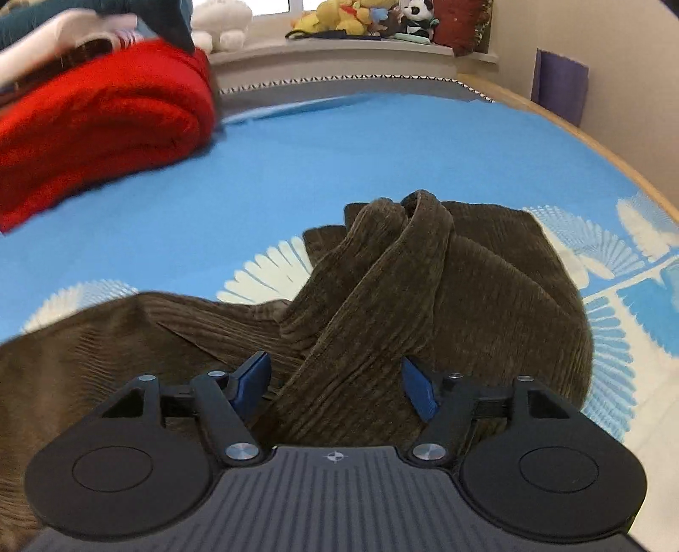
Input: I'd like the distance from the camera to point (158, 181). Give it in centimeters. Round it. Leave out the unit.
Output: 45
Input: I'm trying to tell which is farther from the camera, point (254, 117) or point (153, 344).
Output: point (254, 117)
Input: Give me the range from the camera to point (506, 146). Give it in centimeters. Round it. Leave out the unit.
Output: 51
